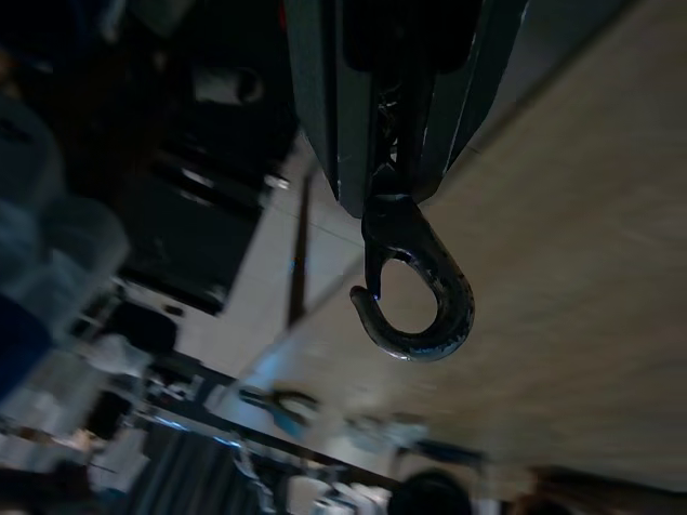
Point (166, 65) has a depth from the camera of 104.2 cm.
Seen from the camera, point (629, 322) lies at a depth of 30.1 cm.
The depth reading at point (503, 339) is 36.1 cm.
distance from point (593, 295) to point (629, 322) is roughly 4.4 cm
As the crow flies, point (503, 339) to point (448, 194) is 17.8 cm.
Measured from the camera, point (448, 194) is 23.5 cm away.
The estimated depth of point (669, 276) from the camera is 25.1 cm.
